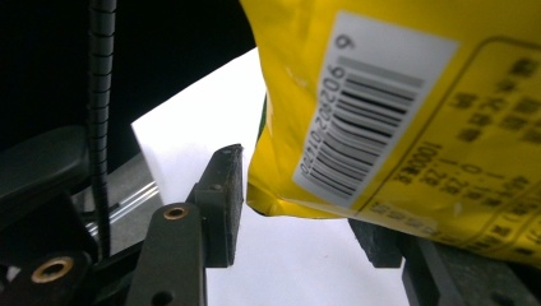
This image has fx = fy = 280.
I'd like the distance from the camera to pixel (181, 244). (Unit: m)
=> 0.061
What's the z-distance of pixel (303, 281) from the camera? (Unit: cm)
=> 19.8
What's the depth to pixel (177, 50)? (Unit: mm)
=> 938
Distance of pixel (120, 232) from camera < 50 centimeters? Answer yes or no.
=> no
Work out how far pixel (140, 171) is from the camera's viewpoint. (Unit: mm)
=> 1379
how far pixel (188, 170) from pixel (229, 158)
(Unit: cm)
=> 22.4
